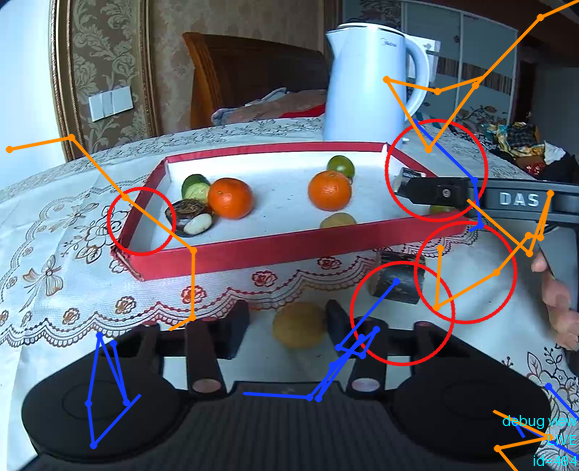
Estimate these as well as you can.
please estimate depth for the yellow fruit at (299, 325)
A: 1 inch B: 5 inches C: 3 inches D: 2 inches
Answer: B: 5 inches
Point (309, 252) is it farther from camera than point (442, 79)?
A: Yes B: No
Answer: B: No
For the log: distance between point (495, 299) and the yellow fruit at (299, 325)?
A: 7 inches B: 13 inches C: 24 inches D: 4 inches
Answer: A: 7 inches
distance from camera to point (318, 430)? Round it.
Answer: 2 inches.
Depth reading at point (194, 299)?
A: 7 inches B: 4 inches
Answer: A: 7 inches
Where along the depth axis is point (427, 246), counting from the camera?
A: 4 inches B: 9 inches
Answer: B: 9 inches
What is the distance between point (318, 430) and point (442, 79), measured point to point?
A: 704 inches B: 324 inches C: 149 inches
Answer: C: 149 inches
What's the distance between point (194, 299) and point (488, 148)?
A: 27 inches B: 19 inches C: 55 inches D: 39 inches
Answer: C: 55 inches
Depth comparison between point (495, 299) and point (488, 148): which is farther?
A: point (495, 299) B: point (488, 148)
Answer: B: point (488, 148)
